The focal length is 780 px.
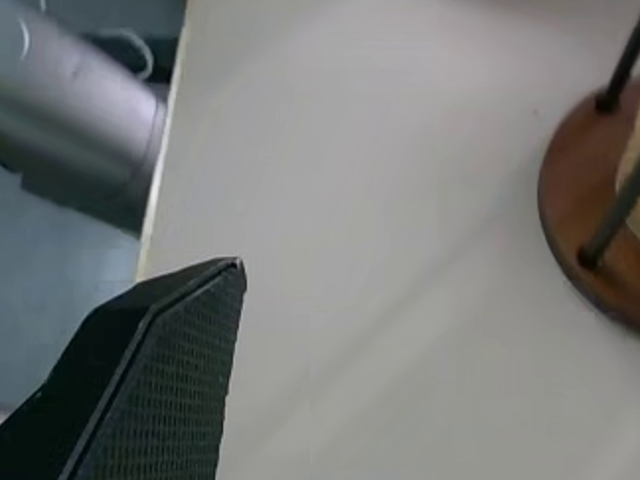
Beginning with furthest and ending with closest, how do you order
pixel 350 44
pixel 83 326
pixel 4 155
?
pixel 4 155
pixel 350 44
pixel 83 326

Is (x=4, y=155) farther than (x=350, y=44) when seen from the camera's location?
Yes

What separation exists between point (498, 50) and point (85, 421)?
26.8 cm

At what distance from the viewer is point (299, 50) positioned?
30.8 cm

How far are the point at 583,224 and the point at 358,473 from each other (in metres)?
0.113

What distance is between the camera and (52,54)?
47.0 centimetres

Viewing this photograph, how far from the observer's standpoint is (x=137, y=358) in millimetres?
76

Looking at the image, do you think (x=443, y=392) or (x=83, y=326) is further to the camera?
(x=443, y=392)

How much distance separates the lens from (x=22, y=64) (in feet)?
1.498

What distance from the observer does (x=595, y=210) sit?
0.878 ft

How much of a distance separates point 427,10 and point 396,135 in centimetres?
6.0

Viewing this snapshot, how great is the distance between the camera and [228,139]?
294 mm

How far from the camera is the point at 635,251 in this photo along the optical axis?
261mm

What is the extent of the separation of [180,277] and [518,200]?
0.204 meters

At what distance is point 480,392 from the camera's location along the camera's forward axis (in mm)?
258

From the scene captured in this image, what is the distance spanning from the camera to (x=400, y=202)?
282mm

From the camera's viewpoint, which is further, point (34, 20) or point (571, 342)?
point (34, 20)

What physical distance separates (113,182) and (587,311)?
332mm

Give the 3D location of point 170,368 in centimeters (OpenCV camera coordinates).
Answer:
(-1.5, 1.3, 8.2)

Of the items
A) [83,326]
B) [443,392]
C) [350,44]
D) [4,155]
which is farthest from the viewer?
[4,155]

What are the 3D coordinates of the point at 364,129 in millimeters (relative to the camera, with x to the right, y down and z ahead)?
(17, -42, 294)

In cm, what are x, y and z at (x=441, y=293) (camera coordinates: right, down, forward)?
(4.2, 1.8, 27.0)

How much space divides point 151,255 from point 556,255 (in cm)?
14.0
